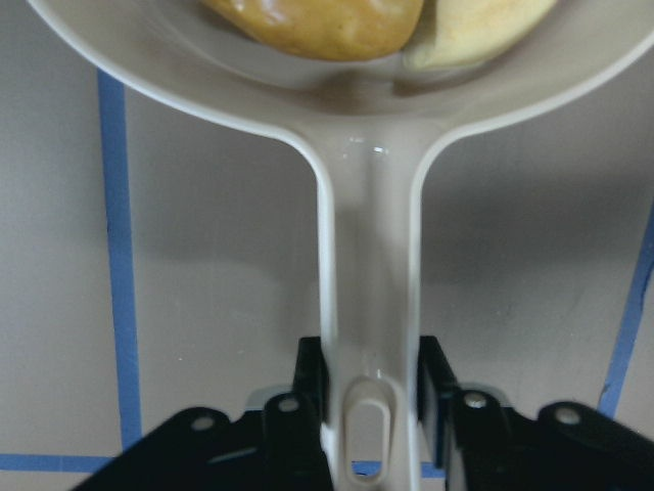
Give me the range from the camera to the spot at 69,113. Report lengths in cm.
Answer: About 18.6 centimetres.
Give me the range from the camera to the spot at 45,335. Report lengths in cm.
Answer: About 21.2 centimetres.
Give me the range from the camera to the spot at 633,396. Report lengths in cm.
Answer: About 24.3 centimetres.
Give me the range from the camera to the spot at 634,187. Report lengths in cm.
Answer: About 21.1 centimetres.
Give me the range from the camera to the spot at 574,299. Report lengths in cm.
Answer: About 22.5 centimetres.
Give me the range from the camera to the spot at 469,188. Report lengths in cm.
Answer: About 20.6 centimetres.
